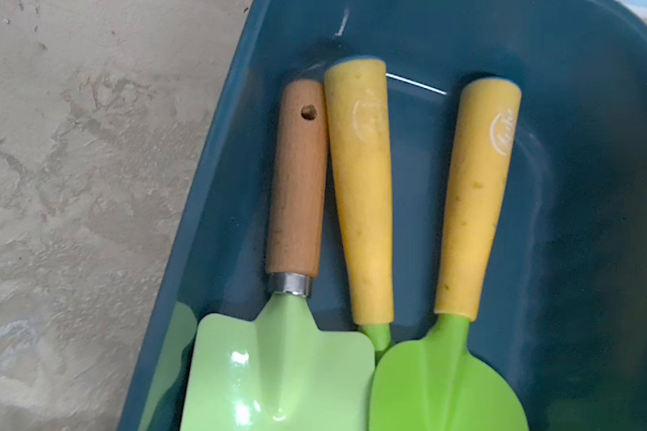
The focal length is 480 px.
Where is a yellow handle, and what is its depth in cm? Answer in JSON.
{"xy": [484, 134], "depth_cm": 20.5}
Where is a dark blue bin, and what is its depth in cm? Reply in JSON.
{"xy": [580, 328], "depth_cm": 18.7}
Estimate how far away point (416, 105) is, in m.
0.230
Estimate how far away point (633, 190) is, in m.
0.180
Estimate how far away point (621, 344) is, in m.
0.168
